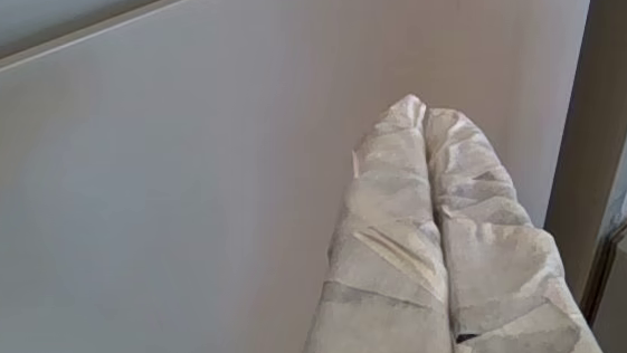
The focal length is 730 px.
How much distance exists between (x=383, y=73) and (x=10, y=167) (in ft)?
0.486

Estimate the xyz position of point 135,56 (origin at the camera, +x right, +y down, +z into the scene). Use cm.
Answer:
(-5.2, -3.6, 21.9)

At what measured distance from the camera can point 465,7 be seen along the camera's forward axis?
0.312 metres

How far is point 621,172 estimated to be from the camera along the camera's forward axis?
1.576ft

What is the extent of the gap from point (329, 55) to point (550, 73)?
0.558 feet

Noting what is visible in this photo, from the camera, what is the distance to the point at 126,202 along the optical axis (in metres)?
0.246

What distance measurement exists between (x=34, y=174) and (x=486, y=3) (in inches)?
8.05

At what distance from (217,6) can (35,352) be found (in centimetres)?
13.1

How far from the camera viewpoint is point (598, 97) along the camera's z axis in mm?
452

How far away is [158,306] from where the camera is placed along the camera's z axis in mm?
279

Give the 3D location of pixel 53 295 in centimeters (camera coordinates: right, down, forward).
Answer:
(-8.5, 3.9, 24.3)

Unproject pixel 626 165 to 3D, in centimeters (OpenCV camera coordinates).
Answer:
(21.2, -0.7, 48.0)

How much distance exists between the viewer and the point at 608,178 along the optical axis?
480mm

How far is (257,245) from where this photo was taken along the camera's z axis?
29.9 cm

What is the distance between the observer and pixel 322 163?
11.81 inches

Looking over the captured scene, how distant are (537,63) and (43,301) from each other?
263 millimetres

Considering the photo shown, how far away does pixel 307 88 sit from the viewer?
27.4cm

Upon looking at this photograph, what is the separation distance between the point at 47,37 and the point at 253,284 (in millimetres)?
144
